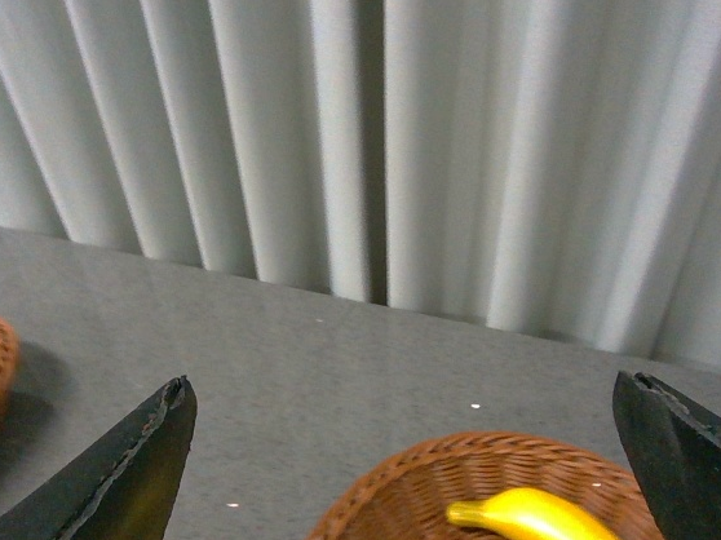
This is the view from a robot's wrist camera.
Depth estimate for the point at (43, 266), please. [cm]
Approx. 69 cm
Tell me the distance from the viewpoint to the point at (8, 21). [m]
Approx. 0.56 m
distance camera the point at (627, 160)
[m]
Approx. 0.45 m
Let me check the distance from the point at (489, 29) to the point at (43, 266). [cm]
Approx. 64 cm
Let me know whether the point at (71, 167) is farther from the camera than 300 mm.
Yep
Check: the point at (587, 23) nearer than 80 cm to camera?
Yep
